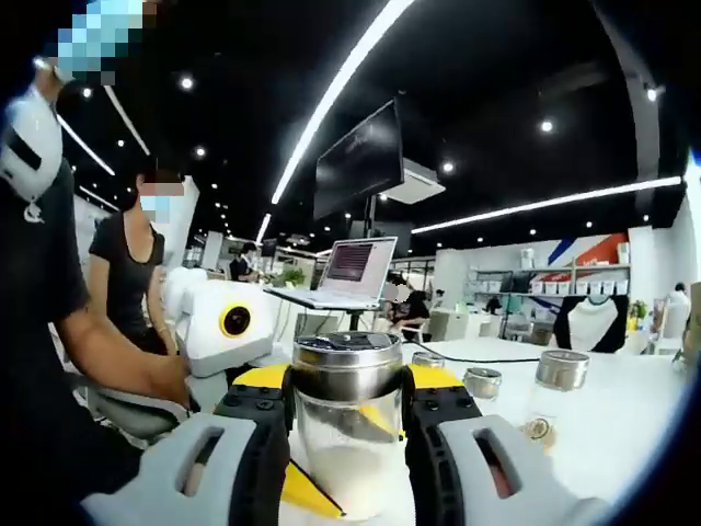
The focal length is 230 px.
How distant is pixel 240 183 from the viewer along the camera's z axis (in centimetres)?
457.2

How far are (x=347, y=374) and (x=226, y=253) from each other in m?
7.178

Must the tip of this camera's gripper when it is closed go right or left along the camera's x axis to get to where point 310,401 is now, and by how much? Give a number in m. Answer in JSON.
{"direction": "left", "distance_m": 0.027}

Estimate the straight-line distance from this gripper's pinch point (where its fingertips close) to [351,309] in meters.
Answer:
0.546

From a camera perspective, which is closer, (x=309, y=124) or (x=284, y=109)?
(x=309, y=124)

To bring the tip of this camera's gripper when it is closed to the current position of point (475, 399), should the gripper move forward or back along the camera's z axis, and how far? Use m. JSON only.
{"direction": "forward", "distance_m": 0.044}

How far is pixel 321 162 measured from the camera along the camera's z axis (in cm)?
111.2

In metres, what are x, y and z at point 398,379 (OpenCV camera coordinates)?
(0.022, 0.052, 0.093)

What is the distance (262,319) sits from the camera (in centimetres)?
16.5

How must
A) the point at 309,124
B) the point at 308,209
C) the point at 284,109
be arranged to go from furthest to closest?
1. the point at 308,209
2. the point at 284,109
3. the point at 309,124

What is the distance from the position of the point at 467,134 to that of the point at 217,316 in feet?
10.651

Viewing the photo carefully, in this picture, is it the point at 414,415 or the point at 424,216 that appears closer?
the point at 414,415

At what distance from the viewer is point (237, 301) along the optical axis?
0.476ft

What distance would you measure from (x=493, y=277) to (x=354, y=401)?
578.4 centimetres

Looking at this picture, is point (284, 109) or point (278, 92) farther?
point (284, 109)

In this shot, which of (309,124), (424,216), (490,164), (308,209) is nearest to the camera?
(309,124)

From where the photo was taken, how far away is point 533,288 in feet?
12.355

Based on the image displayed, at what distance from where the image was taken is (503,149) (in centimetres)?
238.0

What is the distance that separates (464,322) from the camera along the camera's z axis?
117.64 inches

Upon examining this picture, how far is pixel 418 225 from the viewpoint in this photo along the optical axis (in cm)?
510.1

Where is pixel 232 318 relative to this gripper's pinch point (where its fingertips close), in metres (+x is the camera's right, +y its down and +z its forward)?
(-0.090, -0.017, 0.014)

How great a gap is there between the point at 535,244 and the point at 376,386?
19.218 feet

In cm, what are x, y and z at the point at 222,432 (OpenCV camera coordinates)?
(-3.6, 4.9, 4.6)

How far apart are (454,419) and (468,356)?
0.674 metres

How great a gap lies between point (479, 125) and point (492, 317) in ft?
9.881

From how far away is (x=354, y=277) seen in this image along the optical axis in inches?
33.38

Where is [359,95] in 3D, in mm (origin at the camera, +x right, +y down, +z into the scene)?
(135, -1943, 2190)
